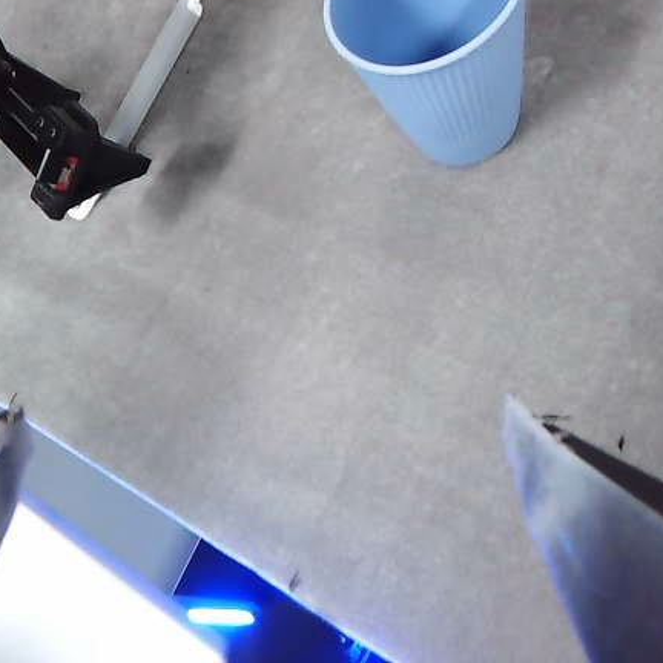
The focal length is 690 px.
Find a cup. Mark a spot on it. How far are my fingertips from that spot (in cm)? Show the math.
Where the fingertips would meet: at (273, 425), depth: about 13.4 cm
Cup: at (435, 40), depth: about 35.3 cm
Forward = object depth - fingertip depth = 35.3 - 13.4 = 21.9 cm
Right of the fingertips: about 8.2 cm
Down from the fingertips: about -15.4 cm
Distance = sqrt(forward^2 + right^2 + down^2) = sqrt(21.9^2 + 8.2^2 + (-15.4)^2) = 28.0 cm
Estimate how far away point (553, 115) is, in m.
0.357
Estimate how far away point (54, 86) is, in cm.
37.7
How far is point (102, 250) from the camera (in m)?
0.454
